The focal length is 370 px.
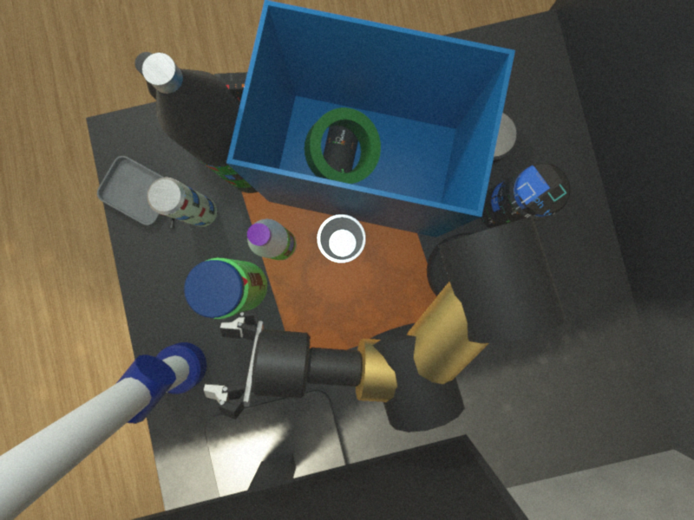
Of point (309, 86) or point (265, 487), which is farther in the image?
point (309, 86)

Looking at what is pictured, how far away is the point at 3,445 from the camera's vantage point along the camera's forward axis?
1455 mm

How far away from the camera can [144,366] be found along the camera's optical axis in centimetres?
48.9

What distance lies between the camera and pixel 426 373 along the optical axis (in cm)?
41.6

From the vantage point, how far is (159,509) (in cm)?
143.8

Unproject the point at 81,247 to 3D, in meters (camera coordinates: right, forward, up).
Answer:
(-1.077, 1.488, 0.051)

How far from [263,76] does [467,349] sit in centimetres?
41.2

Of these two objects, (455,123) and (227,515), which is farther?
(455,123)

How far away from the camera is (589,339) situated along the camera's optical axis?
2.060 ft

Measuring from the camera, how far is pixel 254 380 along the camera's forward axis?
0.409 m

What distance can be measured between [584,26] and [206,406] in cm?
89.5

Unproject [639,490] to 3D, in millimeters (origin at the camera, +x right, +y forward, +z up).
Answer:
(437, 546, -344)

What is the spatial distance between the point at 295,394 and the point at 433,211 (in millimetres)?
272

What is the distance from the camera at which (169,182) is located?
0.511 m

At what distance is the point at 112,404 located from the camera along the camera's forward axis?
1.330 feet

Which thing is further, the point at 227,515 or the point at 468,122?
the point at 468,122

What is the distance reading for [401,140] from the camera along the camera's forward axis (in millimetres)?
643

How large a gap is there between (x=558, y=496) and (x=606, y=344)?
25.8cm

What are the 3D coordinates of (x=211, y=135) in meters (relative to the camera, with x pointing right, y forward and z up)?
(-0.151, 0.406, 0.138)

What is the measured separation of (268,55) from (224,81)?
0.475 feet

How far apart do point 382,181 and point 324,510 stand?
487 millimetres

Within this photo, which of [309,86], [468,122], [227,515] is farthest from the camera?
[309,86]

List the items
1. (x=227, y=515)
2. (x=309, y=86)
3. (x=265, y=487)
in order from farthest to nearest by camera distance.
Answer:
(x=309, y=86) → (x=265, y=487) → (x=227, y=515)
